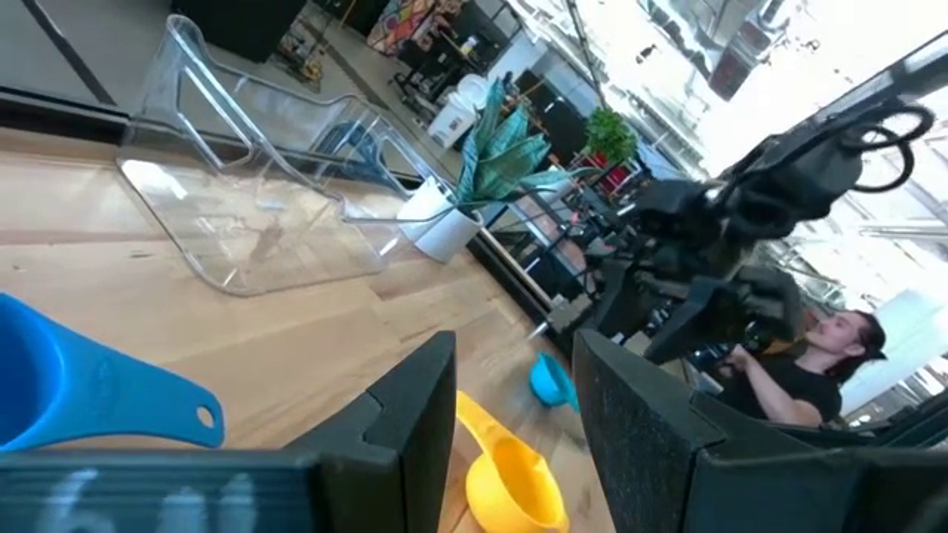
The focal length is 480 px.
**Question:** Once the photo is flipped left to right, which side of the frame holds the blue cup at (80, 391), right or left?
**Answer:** right

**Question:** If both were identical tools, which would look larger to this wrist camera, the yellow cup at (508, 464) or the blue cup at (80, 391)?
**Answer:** the blue cup

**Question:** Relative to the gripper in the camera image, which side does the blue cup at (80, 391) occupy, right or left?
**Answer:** left

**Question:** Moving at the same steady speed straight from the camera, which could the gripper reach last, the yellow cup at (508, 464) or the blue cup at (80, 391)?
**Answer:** the yellow cup

